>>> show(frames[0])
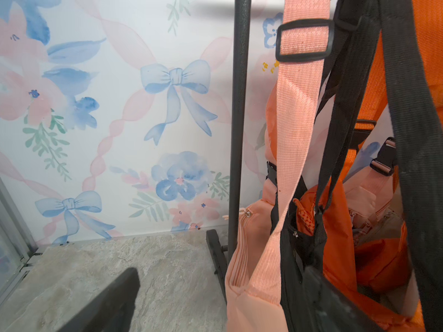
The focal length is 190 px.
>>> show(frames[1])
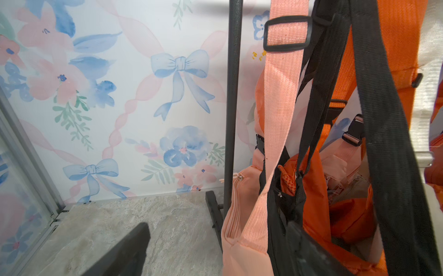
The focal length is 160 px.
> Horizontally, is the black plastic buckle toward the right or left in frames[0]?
right
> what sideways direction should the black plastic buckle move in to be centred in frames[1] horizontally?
left
